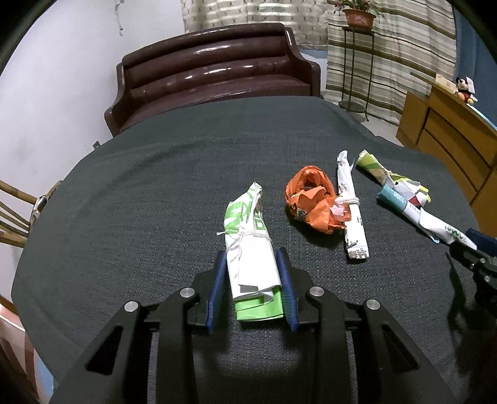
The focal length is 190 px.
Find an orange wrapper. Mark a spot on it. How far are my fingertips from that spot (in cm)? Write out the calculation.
Where the fingertips would meet: at (251, 258), depth ≈ 13.1 cm
Orange wrapper: at (311, 197), depth ≈ 13.8 cm
Ahead = object depth - fingertip depth = 13.8 - 13.1 = 0.7 cm
Right of the fingertips ≈ 4.5 cm
Down from the fingertips ≈ -4.4 cm
Distance = sqrt(ahead^2 + right^2 + down^2) = sqrt(0.7^2 + 4.5^2 + (-4.4)^2) = 6.3 cm
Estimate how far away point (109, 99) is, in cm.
129.4
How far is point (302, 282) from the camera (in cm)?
8.6
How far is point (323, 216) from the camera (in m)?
0.136
